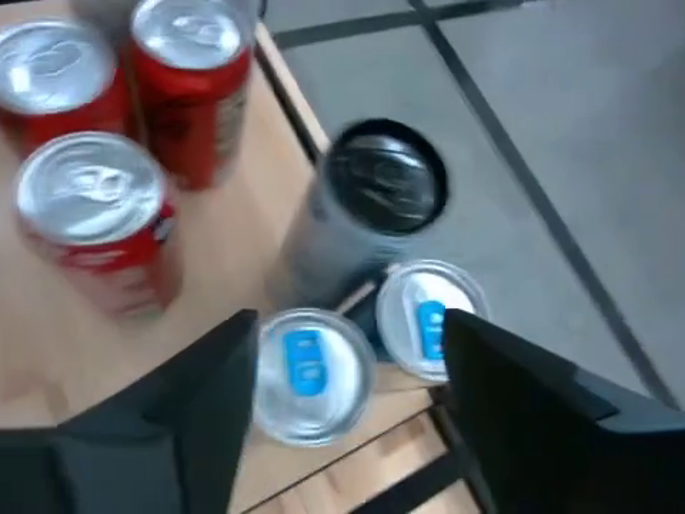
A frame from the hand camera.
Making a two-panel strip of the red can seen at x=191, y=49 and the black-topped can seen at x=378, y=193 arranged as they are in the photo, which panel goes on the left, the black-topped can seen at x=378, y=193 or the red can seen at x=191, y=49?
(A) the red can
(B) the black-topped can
(A) the red can
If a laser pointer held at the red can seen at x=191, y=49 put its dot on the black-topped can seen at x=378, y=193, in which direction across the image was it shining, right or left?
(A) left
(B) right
(B) right
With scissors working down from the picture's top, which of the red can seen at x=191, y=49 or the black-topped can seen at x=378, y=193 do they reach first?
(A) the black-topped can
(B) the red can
(B) the red can
